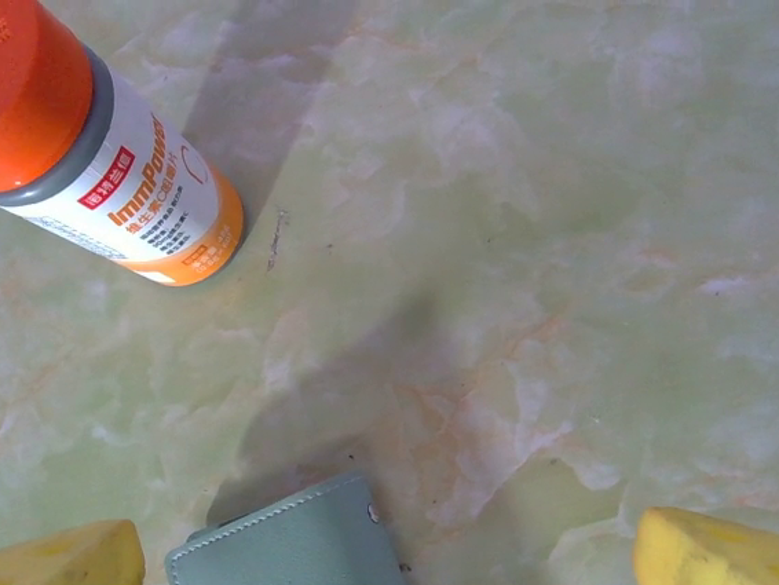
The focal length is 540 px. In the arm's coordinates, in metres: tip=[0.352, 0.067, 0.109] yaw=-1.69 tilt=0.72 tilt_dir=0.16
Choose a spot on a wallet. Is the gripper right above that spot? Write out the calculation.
Wallet: at (295, 581)
Spot straight below the gripper: (453, 504)
Gap right in the image ≈ -0.049 m
Gap up in the image ≈ -0.022 m
Image right, in the arm's axes = (cos(yaw), sin(yaw)) = (cos(-1.69), sin(-1.69)) = (-0.119, -0.993)
Image up, in the arm's axes = (-sin(yaw), cos(yaw)) = (0.993, -0.119)
Move = gap right * image right + gap up * image up = -0.049 * (-0.119, -0.993) + (-0.022) * (0.993, -0.119) = (-0.016, 0.051) m
New position = tip + move = (0.352, 0.067) + (-0.016, 0.051) = (0.336, 0.118) m
Distance to move = sqrt((-0.016)^2 + 0.051^2) = 0.053 m
Lined up (within 0.02 m)? 0.053 >= 0.02, so no
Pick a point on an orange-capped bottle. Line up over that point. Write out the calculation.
Orange-capped bottle: at (40, 130)
Spot straight below the gripper: (453, 504)
Gap right in the image ≈ -0.083 m
Gap up in the image ≈ 0.093 m
Image right, in the arm's axes = (cos(yaw), sin(yaw)) = (cos(-1.69), sin(-1.69)) = (-0.119, -0.993)
Image up, in the arm's axes = (-sin(yaw), cos(yaw)) = (0.993, -0.119)
Move = gap right * image right + gap up * image up = -0.083 * (-0.119, -0.993) + 0.093 * (0.993, -0.119) = (0.102, 0.071) m
New position = tip + move = (0.352, 0.067) + (0.102, 0.071) = (0.454, 0.138) m
Distance to move = sqrt(0.102^2 + 0.071^2) = 0.124 m
Lined up already (within 0.02 m)? 0.124 >= 0.02, so no
